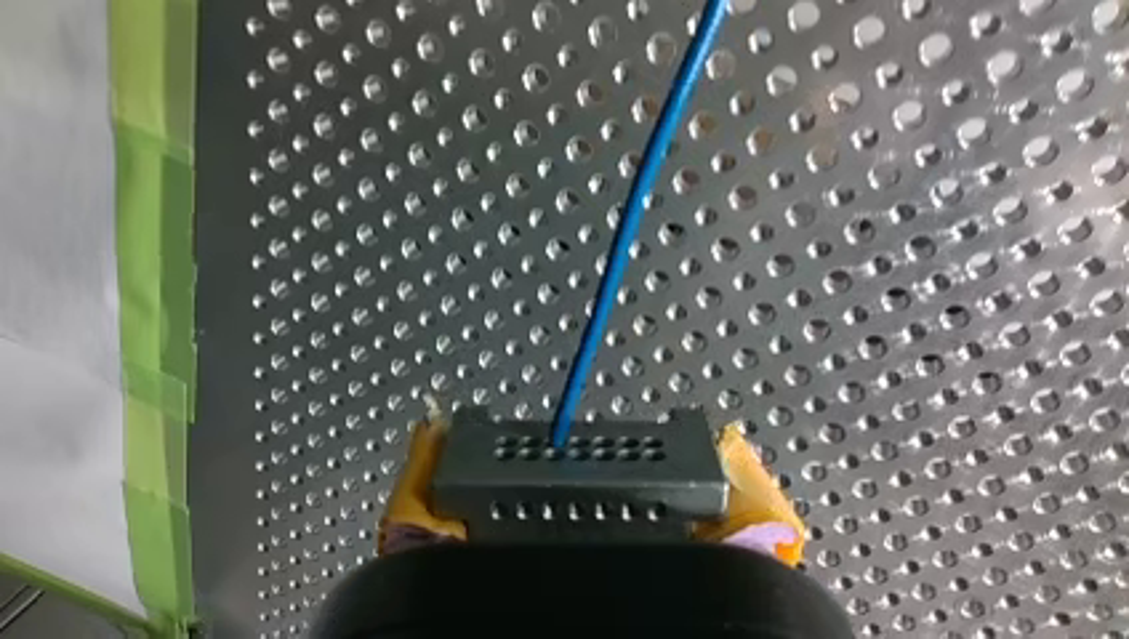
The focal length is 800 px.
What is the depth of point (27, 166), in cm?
37.4
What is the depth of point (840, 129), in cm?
25.7
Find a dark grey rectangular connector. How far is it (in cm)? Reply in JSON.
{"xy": [621, 485], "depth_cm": 11.3}
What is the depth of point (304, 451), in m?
0.402
